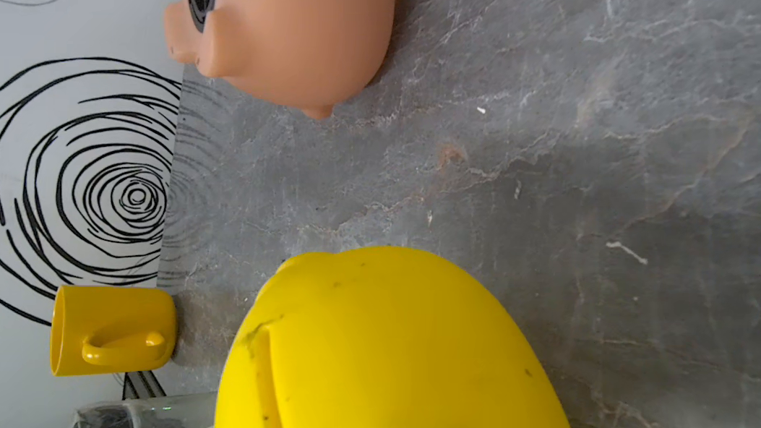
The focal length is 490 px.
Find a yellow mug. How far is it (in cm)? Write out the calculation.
Position in the image: (110, 325)
Edge pixels: (113, 286), (113, 372)
Size in the image = 372 - 286 = 86 px
Real size ≈ 8.0 cm
Distance from the camera = focal length * real size / size in the image = 490 * 8.0 / 86 = 45.6 cm
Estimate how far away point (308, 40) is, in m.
0.21
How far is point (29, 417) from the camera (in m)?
0.59
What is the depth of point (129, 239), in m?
0.63
